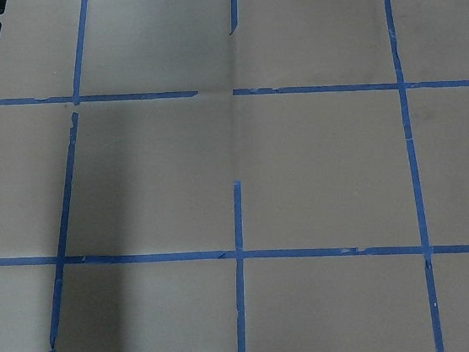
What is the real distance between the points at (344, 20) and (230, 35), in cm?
18.0
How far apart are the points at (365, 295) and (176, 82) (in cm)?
40.2
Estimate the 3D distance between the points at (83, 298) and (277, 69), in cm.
42.5
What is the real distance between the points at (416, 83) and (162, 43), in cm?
39.1
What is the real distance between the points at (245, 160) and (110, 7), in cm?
34.1
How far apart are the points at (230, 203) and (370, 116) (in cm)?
24.0
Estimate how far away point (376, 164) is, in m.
0.828
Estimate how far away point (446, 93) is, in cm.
86.5
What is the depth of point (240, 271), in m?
0.774
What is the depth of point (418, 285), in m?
0.759
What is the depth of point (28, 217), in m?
0.825
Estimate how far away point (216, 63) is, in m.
0.906
